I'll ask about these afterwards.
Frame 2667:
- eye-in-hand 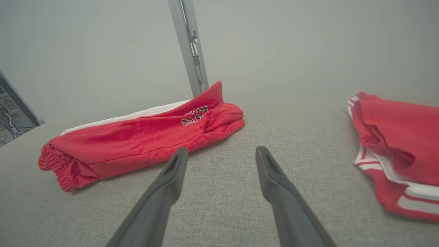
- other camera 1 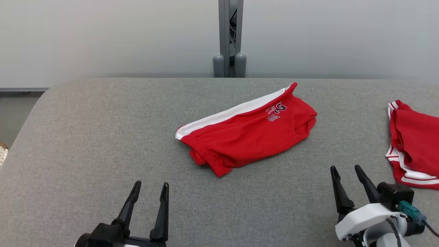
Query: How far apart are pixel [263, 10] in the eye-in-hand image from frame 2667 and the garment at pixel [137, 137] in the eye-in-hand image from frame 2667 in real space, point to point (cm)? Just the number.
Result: 52.5
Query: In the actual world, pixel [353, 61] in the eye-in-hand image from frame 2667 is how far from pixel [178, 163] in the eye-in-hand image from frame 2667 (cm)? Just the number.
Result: 69.1
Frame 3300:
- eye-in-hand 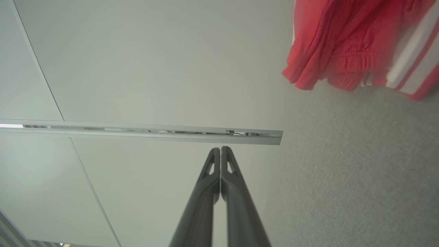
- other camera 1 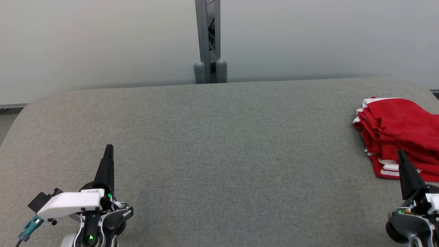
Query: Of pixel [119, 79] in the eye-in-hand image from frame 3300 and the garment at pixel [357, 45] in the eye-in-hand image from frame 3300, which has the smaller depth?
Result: garment at pixel [357, 45] in the eye-in-hand image from frame 3300
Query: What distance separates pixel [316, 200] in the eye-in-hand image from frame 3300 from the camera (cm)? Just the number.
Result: 24.0
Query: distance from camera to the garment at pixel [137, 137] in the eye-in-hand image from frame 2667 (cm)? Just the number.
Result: 25.2
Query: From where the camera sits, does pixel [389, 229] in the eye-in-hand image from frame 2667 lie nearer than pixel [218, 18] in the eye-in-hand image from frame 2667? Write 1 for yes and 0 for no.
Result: 1
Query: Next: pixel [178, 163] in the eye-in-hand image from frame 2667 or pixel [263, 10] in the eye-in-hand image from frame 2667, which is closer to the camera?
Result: pixel [178, 163] in the eye-in-hand image from frame 2667
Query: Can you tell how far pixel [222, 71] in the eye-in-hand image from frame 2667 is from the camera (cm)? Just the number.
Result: 63.9
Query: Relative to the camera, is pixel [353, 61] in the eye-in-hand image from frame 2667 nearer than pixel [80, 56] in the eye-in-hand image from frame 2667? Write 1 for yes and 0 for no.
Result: 1
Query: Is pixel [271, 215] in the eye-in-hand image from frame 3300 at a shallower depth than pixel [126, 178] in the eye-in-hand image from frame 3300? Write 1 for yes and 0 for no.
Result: 1
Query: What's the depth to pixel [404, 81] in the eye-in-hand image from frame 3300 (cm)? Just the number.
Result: 11.3
